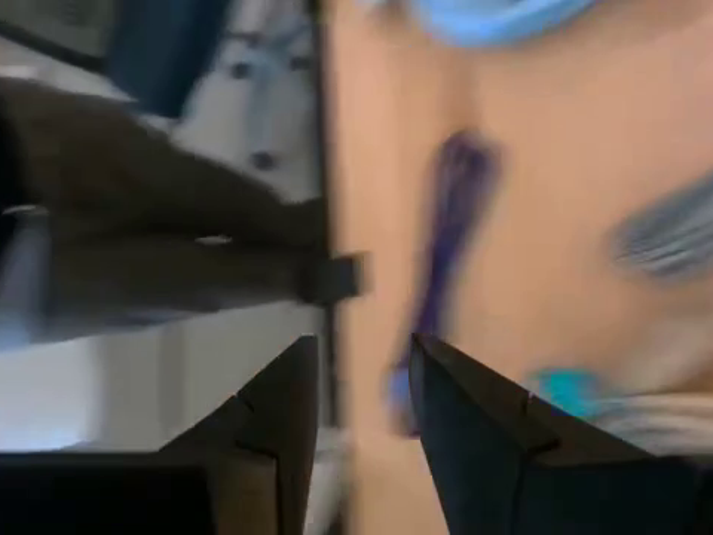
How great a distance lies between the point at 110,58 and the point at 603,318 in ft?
4.46

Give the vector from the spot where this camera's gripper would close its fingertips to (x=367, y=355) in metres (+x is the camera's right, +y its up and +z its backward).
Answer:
(0.005, -0.031, -0.164)

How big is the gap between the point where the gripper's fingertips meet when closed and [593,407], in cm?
11.7

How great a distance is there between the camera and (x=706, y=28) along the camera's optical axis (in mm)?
180

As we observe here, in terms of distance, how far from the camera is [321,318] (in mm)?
292

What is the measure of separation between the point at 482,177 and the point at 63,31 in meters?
1.34

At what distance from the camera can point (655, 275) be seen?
0.18 metres

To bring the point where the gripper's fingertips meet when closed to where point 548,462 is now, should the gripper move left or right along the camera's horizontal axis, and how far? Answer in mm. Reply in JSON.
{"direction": "right", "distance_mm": 21}

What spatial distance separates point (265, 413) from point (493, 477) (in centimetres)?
3.3

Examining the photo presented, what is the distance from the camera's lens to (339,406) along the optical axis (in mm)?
287

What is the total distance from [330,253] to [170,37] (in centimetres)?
93.4

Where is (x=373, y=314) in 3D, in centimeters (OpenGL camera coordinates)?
(0.9, -2.6, -27.1)

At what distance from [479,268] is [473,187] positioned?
3.8 centimetres

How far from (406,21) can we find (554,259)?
0.15 m

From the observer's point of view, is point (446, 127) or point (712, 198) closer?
point (712, 198)

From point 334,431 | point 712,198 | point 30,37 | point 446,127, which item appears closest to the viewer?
point 712,198

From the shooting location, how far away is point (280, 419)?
6.5cm

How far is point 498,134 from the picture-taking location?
22.7cm

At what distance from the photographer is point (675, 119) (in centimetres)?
18.5

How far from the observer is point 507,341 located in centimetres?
22.3

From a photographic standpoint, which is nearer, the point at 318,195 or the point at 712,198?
the point at 712,198

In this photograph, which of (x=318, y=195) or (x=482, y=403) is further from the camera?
(x=318, y=195)

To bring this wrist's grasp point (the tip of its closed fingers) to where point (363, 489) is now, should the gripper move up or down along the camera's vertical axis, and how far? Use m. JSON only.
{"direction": "down", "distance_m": 0.108}

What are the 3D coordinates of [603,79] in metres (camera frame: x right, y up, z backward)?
(0.098, 0.075, -0.199)

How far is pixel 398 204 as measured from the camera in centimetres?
26.2

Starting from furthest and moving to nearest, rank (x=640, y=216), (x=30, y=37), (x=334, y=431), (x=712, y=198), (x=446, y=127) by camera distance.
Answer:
(x=30, y=37) → (x=334, y=431) → (x=446, y=127) → (x=640, y=216) → (x=712, y=198)

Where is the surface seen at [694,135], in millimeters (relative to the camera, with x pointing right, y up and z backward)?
(120, 47, -181)
